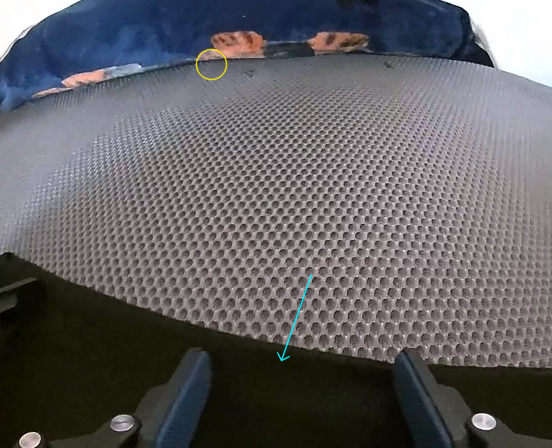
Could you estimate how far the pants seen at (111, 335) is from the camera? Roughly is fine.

about 13 cm

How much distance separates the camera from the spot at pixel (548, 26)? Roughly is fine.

about 30 cm

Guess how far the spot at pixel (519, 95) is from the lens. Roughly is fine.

about 29 cm

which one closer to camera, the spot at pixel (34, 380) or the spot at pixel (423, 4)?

the spot at pixel (34, 380)

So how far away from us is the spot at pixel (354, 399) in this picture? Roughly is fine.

about 11 cm

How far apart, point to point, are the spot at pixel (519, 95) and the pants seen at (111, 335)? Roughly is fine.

about 42 cm

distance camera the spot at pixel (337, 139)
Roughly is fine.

about 22 cm

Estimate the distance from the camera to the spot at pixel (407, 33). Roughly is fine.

about 30 cm

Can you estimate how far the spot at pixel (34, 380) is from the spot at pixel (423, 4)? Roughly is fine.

about 44 cm

